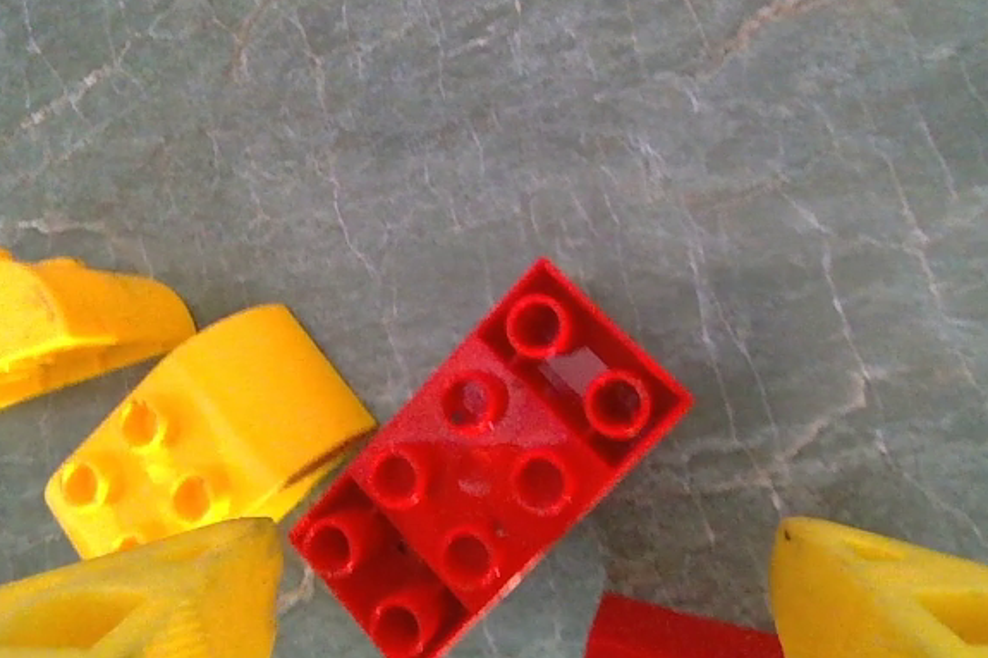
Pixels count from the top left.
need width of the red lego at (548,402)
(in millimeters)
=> I'd estimate 31 mm.
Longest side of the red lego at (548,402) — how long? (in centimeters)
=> It's about 6.1 cm long.
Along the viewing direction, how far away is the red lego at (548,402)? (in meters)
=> Depth: 0.102 m.
